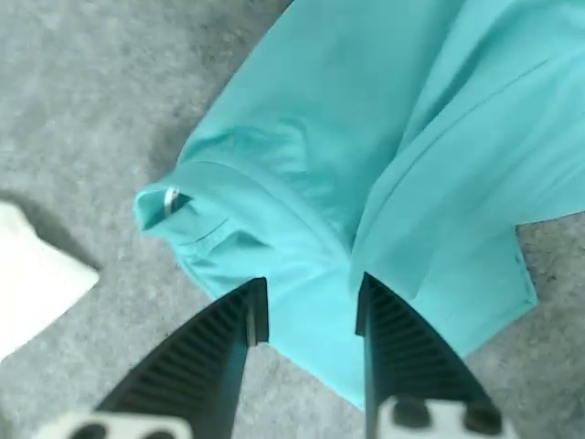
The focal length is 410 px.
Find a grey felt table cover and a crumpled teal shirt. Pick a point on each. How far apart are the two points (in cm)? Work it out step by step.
Grey felt table cover: pixel (82, 110), depth ≈ 19.5 cm
Crumpled teal shirt: pixel (366, 137), depth ≈ 18.9 cm
Gap across the image ≈ 13.3 cm
Depth gap = 19.5 − 18.9 = 0.6 cm
Straight-line distance = √(gap across the image² + depth gap²) = √(13.3² + 0.6²) = 13.3 cm
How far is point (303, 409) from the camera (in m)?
0.24
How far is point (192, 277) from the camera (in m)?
0.22
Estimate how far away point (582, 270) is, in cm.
20.0
